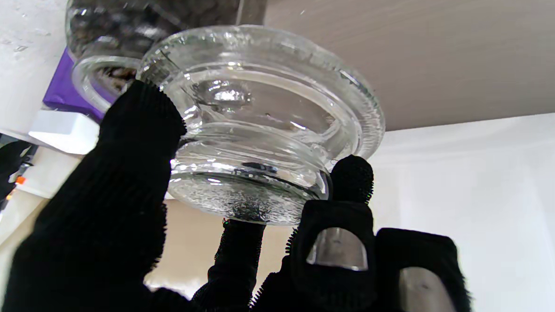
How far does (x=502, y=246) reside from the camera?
0.933 ft

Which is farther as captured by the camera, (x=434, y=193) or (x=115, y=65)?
(x=434, y=193)

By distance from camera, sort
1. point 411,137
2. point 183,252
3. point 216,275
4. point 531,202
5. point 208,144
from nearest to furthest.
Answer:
1. point 208,144
2. point 216,275
3. point 531,202
4. point 411,137
5. point 183,252

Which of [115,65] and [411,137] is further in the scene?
[411,137]

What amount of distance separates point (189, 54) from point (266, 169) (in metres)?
0.048

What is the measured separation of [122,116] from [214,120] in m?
0.035

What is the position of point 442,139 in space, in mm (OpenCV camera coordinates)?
(222, -22, 354)

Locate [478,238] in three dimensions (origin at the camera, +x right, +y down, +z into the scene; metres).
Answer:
(0.232, 0.096, 0.297)

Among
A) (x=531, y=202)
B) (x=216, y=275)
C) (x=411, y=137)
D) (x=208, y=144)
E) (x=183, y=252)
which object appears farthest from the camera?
(x=183, y=252)

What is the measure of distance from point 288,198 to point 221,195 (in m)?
0.029

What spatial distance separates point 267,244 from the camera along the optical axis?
1.334ft

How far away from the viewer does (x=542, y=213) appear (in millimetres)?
279

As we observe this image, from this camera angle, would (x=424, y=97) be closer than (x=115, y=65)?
No

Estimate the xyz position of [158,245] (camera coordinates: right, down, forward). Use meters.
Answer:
(-0.029, 0.022, 0.061)

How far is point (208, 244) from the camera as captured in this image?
1.578 ft

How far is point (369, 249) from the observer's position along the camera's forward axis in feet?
0.226

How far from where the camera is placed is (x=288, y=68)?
0.294 ft

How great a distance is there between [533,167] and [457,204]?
8.7cm

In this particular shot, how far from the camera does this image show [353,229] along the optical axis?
0.234 ft

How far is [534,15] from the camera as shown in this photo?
8.88 inches

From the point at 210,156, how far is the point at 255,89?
0.098 feet

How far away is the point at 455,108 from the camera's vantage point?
352mm

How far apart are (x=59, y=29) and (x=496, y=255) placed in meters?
0.569
